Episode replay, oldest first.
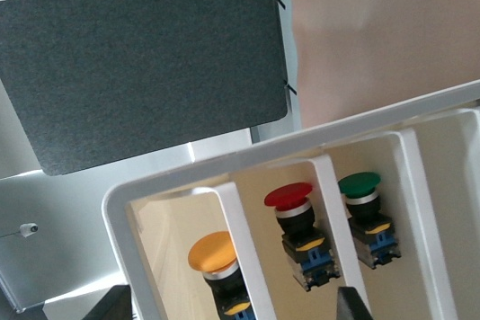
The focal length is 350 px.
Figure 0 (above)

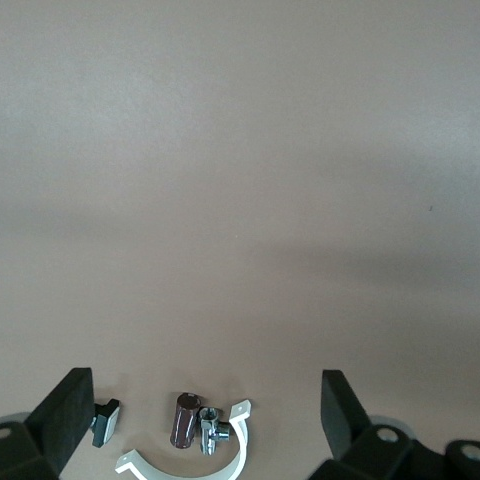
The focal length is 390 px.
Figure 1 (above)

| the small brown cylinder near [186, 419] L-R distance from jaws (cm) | 4.4 to the left |
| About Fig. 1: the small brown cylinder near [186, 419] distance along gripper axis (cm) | 28.5 |
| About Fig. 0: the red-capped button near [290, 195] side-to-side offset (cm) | 3.6 to the right |
